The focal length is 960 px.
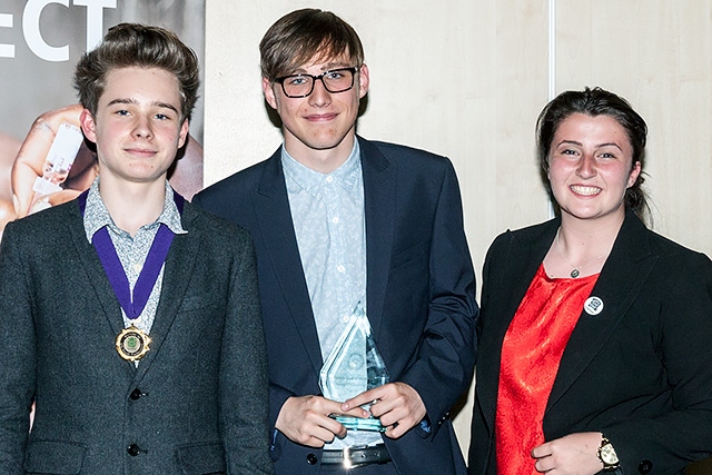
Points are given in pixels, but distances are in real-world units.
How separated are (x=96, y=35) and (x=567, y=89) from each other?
1.70m

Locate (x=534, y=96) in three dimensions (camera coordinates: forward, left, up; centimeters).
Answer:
(356, -66, 52)

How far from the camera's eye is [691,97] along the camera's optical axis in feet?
11.9

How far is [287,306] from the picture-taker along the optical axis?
270 centimetres

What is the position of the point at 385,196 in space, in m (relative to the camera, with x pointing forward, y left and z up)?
(2.80, -0.09, 0.12)

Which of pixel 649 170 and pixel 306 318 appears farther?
pixel 649 170

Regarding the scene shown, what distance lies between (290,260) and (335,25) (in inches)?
27.6

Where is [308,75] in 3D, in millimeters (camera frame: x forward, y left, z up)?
(2746, 135, 463)

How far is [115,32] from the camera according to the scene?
2.70 metres

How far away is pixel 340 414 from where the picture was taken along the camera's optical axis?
2.53 m

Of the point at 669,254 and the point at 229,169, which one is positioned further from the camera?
the point at 229,169

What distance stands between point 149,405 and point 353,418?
1.76 ft

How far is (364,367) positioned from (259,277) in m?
0.41

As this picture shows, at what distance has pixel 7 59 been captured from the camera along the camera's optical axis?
323 centimetres

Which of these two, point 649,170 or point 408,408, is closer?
point 408,408

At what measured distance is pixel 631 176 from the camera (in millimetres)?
2756

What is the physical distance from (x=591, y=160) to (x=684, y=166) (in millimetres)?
1079

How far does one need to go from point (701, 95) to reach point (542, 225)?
108 cm

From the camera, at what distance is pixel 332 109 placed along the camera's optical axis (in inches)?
107

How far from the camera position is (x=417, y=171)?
286cm

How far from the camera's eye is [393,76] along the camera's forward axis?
3482mm
